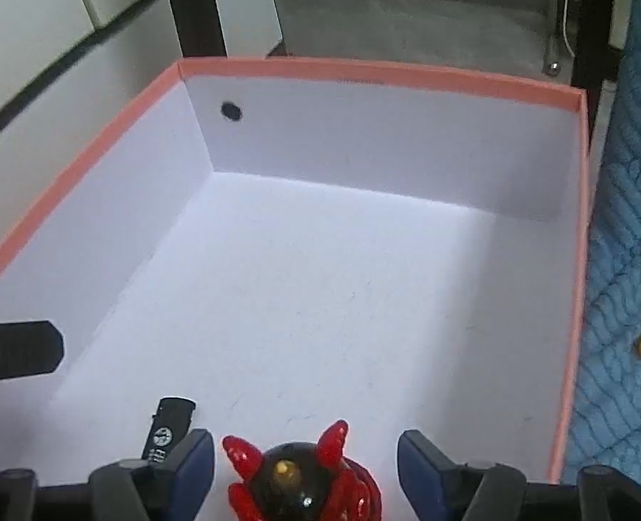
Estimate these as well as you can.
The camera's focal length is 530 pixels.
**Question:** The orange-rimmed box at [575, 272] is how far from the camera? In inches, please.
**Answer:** 8.1 in.

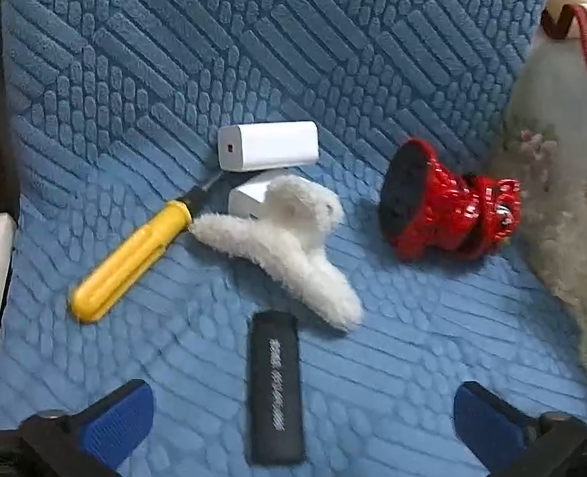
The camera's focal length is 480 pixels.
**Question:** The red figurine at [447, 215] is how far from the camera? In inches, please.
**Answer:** 11.1 in.

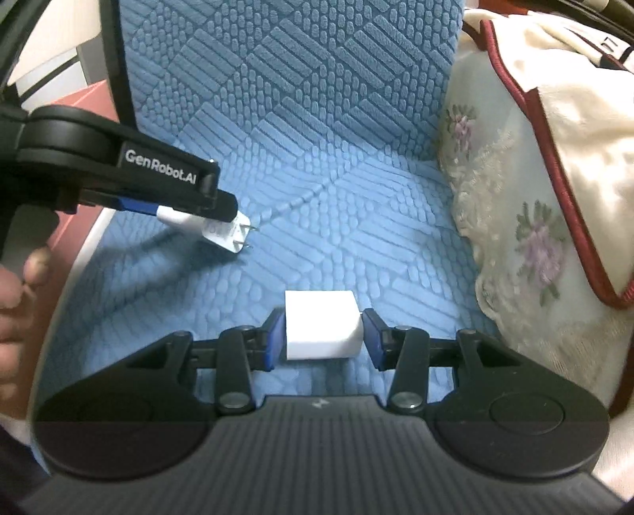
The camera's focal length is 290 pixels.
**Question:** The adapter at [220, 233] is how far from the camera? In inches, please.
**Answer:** 7.4 in.

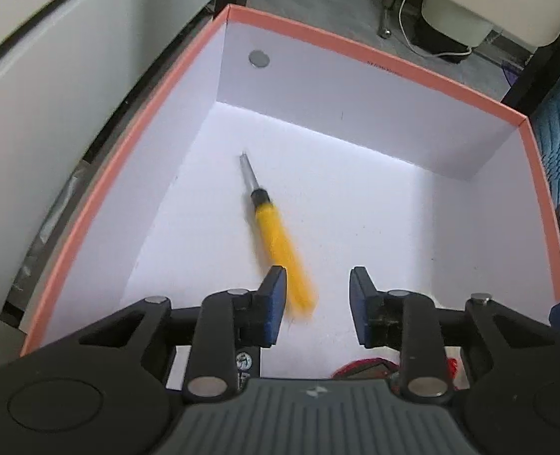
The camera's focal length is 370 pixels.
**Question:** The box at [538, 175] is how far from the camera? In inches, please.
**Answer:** 10.5 in.

